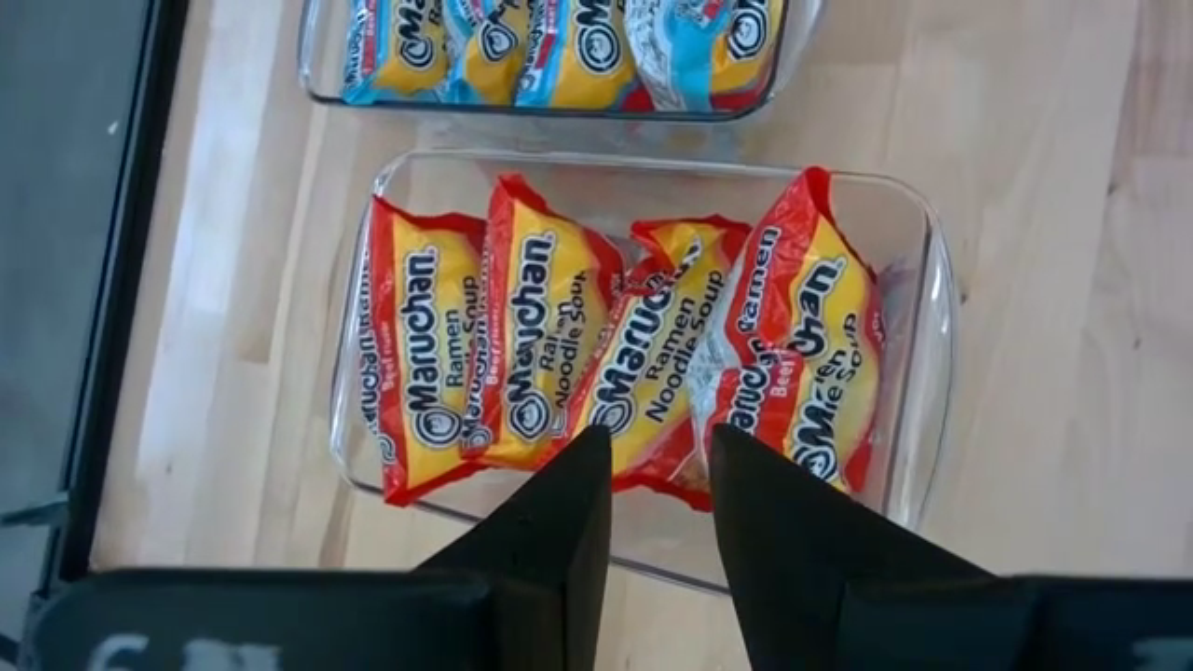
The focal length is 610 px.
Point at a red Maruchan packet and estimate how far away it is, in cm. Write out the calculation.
Pixel: (420, 287)
Edge pixels: (417, 497), (422, 217)
Span in the image = √((422 - 417)² + (497 - 217)²) = 280 px
Physical span ≈ 12.5 cm
Distance = focal length · physical span / span in the image = 610 · 12.5 / 280 = 27.2 cm
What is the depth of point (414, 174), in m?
0.397
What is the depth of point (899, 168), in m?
0.299
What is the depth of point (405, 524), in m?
0.379
